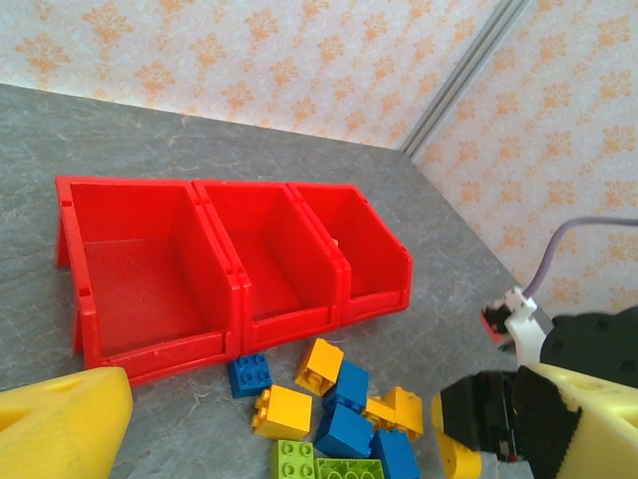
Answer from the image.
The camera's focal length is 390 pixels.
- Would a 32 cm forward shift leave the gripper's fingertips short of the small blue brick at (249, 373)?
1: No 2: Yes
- 1: No
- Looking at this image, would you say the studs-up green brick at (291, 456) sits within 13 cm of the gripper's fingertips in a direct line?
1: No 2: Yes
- 1: No
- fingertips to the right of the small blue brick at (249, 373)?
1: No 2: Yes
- 2: Yes
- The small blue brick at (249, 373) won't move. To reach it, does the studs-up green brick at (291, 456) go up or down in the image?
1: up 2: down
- 1: up
